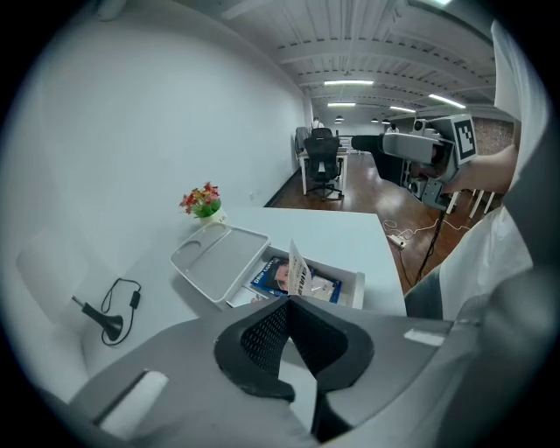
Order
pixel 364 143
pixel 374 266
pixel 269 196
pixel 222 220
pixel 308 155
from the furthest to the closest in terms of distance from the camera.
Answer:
pixel 269 196
pixel 308 155
pixel 222 220
pixel 374 266
pixel 364 143

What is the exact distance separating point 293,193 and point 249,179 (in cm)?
109.2

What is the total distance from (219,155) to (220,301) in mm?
1350

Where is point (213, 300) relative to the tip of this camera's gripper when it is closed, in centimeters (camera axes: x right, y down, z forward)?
(-13.8, 8.7, 9.8)

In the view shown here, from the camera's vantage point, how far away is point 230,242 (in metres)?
0.34

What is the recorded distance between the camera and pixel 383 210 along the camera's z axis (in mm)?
1773

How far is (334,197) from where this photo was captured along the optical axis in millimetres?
2233

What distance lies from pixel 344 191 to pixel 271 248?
224.4cm

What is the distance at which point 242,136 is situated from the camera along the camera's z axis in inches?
55.08

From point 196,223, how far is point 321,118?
6.18 meters

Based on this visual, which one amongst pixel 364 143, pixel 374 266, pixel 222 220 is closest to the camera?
pixel 364 143

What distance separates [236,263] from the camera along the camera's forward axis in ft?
0.91

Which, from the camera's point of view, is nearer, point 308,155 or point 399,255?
point 399,255

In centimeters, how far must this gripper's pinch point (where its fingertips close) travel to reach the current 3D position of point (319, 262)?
18.5

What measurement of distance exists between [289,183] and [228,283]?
3028 millimetres

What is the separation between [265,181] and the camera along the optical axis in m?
2.08

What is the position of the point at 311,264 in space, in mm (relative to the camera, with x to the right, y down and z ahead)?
(63, 90, 290)

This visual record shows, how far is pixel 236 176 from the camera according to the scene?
1.43 meters

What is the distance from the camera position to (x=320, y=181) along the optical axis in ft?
6.82

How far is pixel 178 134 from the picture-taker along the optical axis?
71.4 centimetres

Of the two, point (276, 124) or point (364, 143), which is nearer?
point (364, 143)

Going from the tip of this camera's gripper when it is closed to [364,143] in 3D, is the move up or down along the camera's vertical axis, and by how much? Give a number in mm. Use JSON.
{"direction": "up", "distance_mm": 194}

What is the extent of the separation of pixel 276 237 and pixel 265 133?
6.813ft

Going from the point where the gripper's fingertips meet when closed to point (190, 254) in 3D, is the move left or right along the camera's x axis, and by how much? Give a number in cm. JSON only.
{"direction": "left", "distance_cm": 26.5}

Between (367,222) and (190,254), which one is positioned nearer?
(190,254)

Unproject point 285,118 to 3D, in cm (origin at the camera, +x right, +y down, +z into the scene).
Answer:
(3.5, -238.7, 248.0)

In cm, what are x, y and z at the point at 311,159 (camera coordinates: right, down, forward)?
(42.5, -103.4, 193.6)
